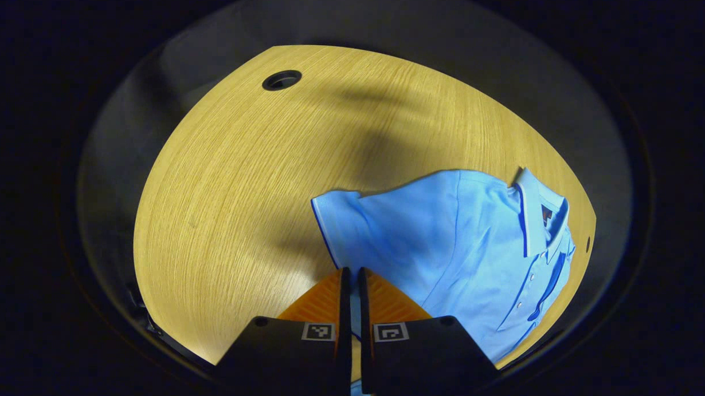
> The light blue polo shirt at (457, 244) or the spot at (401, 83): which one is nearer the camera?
light blue polo shirt at (457, 244)
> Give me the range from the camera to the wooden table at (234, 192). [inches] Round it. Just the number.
6
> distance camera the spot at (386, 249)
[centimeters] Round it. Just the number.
15
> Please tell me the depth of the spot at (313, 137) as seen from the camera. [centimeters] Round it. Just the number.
17
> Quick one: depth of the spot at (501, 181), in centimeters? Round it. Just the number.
16
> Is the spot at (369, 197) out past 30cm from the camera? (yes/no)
no
